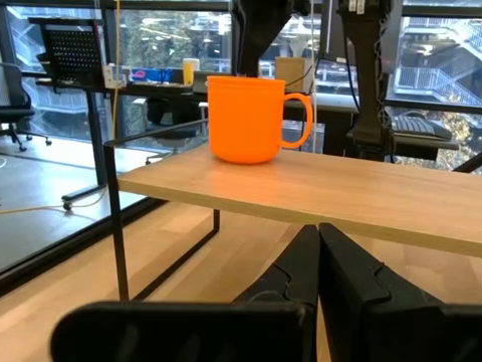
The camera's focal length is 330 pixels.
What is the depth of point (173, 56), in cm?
288.7
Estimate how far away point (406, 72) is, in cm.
277.3
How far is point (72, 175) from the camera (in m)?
2.923
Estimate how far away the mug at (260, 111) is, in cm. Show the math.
Actual size ≈ 9.1 cm
Opposite edges: (260, 78), (260, 162)
Size in pixels = 162 − 78 = 84 px
Depth = focal length × actual size / size in pixels = 330 × 9.1 / 84 = 35.8 cm
